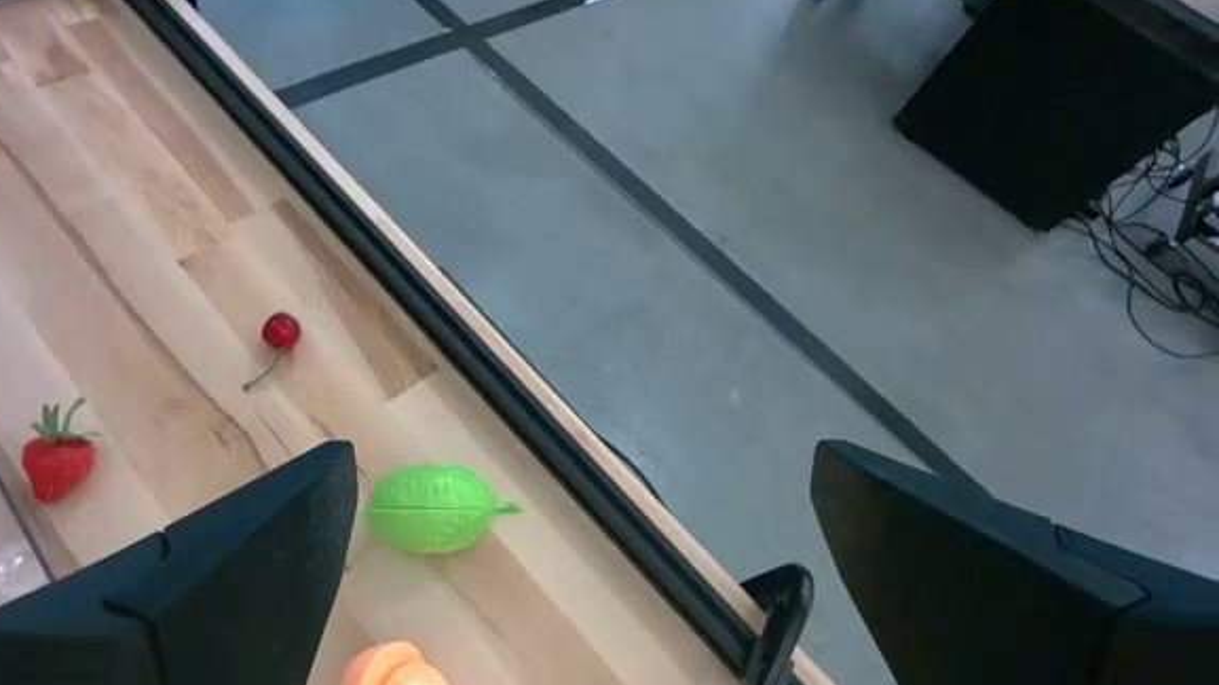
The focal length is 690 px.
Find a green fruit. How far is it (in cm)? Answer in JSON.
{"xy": [432, 510], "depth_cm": 36.1}
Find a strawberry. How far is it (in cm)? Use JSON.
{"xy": [58, 453], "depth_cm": 34.5}
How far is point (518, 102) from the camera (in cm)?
192.5
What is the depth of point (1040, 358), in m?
1.92
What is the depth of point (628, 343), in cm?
158.8
